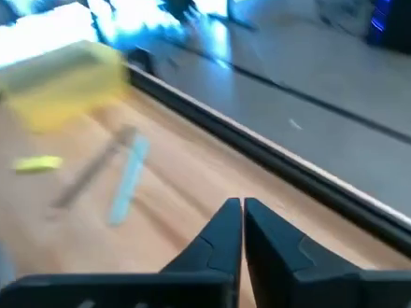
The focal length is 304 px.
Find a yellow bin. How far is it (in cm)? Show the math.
Pixel: (62, 83)
Edges: (8, 105), (125, 65)
Apparent size = sqrt((125 - 8)**2 + (105 - 65)**2) = 124 px
Actual size ~ 18.4 cm
Depth = focal length * actual size / apparent size = 304 * 18.4 / 124 = 45.1 cm
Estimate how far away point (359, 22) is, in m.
2.895
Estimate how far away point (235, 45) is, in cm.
274.4
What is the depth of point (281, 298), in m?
0.063
